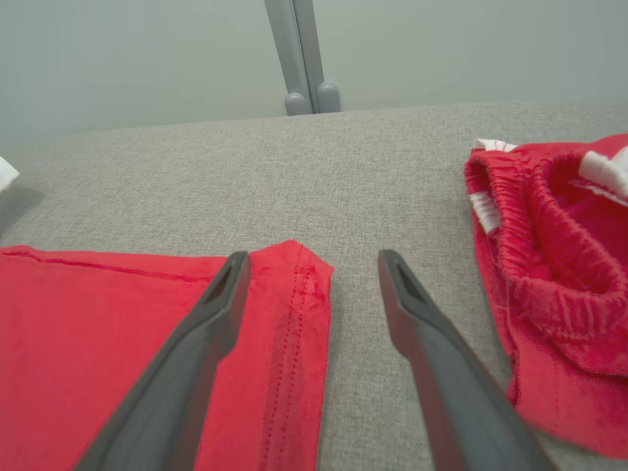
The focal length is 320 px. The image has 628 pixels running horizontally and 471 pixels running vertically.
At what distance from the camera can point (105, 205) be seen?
0.757 feet

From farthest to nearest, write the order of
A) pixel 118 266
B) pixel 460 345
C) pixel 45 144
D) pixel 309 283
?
pixel 45 144
pixel 118 266
pixel 309 283
pixel 460 345

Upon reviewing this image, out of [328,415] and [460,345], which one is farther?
[328,415]

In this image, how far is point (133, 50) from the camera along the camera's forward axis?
21.28 inches

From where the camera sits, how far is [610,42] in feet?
1.467

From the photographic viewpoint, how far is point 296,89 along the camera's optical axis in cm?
56.0

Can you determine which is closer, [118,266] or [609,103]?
[118,266]

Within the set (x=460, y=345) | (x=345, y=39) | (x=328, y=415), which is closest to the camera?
(x=460, y=345)

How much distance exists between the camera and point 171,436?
58 mm

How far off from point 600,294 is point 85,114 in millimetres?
846

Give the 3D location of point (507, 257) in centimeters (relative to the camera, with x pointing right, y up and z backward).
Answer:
(6.8, -0.8, -11.4)

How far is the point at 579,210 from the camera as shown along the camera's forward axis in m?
0.126

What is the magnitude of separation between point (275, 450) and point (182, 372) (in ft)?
0.233

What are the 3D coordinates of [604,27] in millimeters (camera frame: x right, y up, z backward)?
(401, 287, -434)

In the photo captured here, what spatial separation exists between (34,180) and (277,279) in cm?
28.4

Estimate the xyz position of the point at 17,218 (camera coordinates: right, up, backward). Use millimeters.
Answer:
(-235, 14, -243)

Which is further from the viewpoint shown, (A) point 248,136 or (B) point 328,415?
(A) point 248,136

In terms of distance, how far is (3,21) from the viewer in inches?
20.74

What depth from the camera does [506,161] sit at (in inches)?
5.34

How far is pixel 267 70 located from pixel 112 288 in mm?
477

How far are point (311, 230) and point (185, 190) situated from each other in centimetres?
10.6

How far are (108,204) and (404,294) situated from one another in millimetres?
230

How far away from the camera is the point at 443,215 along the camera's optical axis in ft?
0.569
